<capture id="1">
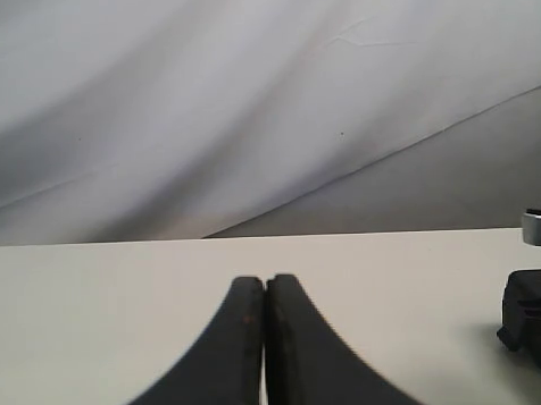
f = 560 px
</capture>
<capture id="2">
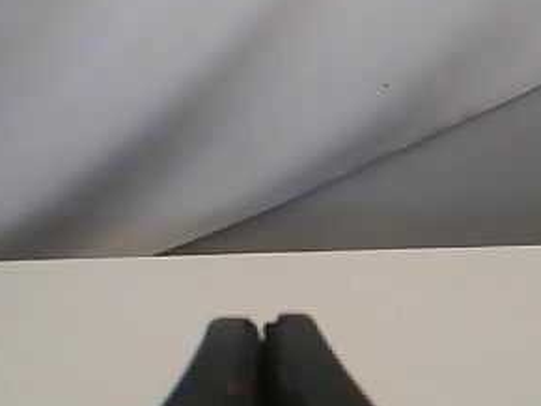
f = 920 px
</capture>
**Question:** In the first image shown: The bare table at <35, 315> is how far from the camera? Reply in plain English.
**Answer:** 0.564 metres.

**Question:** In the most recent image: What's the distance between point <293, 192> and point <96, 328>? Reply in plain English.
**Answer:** About 0.395 metres.

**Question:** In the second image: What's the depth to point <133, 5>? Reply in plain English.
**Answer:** I'd estimate 0.887 metres.

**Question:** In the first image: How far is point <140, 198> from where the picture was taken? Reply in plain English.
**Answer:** That's 0.948 metres.

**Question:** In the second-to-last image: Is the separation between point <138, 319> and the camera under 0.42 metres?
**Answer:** no

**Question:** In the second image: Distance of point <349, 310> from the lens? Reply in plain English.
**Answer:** 0.637 metres.

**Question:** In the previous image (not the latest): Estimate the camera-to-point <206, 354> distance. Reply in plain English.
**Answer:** I'd estimate 0.085 metres.

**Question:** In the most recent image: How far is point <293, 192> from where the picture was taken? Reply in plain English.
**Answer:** Looks like 0.975 metres.

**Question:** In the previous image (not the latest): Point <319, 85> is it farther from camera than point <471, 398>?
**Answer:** yes

